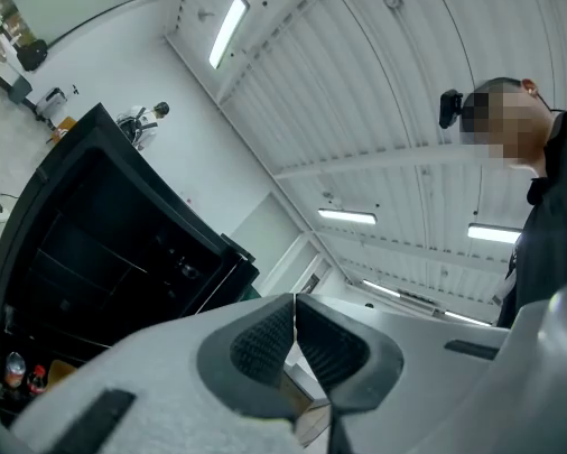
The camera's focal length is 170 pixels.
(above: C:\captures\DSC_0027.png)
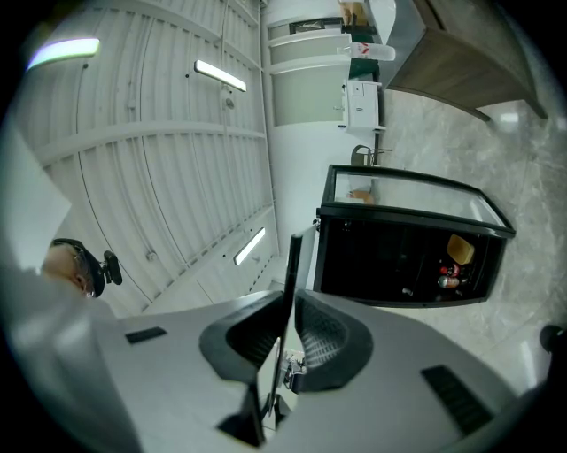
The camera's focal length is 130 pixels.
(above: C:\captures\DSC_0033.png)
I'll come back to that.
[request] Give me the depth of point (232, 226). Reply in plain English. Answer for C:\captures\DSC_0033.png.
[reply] Close to 2.46 metres.
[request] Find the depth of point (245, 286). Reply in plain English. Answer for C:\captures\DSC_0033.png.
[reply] Roughly 3.06 metres from the viewpoint.
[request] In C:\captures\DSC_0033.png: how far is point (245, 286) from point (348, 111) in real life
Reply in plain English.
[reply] approx 4.33 metres
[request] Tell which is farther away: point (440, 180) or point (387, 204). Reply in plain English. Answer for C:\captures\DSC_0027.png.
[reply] Point (387, 204) is the more distant one.
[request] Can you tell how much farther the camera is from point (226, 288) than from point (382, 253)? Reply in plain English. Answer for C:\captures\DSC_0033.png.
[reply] 1.85 metres more distance.
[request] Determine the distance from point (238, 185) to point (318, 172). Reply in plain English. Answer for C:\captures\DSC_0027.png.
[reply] ~1.57 metres
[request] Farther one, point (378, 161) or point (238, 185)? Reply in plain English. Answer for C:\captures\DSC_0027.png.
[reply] The more distant is point (238, 185).
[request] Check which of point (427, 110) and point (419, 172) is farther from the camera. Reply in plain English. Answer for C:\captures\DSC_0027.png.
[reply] Probably point (419, 172).
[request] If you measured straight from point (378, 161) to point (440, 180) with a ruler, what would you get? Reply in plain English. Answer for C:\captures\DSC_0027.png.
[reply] Looks like 0.74 metres.
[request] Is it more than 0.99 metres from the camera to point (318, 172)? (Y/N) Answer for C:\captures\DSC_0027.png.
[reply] Y.
